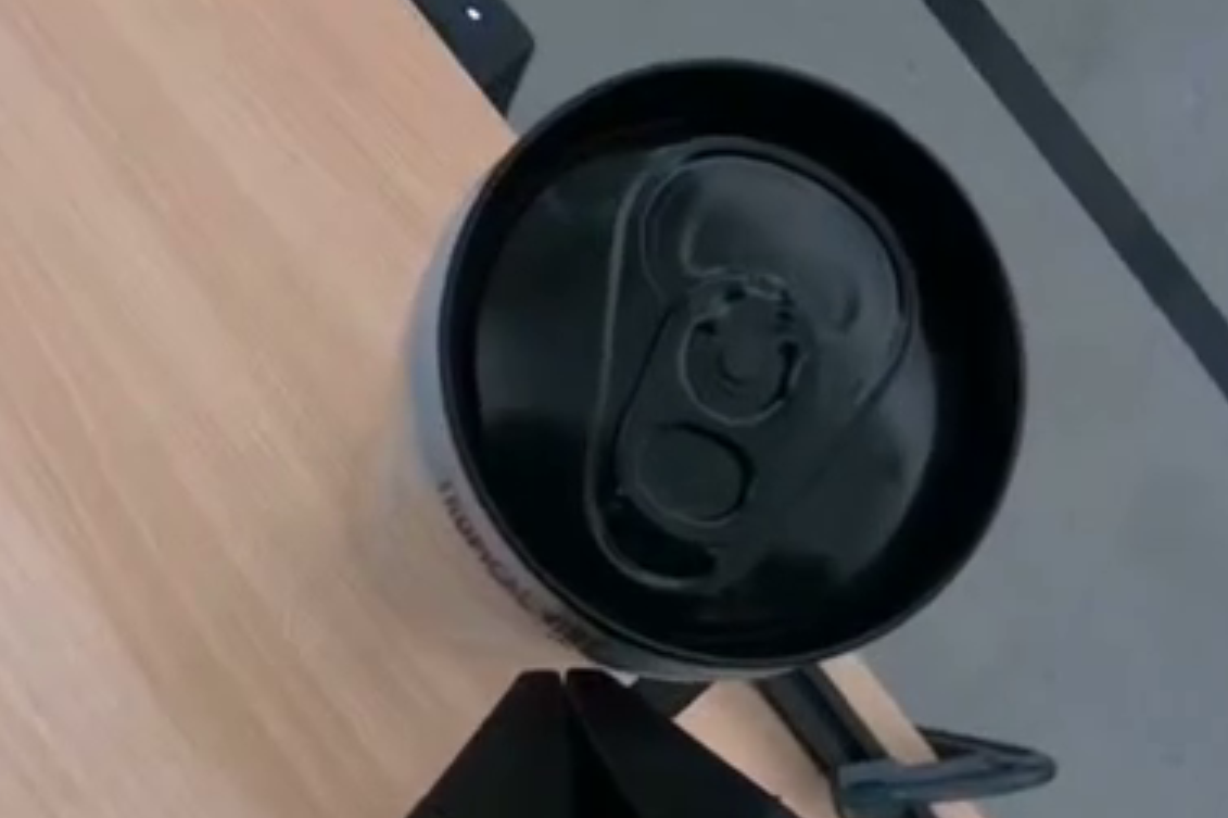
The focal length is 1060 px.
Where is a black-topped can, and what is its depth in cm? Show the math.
Position in the image: (718, 353)
Edge pixels: (716, 63), (716, 676)
Apparent size = 676 - 63 = 613 px
True size ~ 5.4 cm
Distance from the camera = focal length * true size / apparent size = 1060 * 5.4 / 613 = 9.3 cm
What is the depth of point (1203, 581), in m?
1.403
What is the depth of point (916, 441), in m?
0.097
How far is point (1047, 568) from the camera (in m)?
1.369
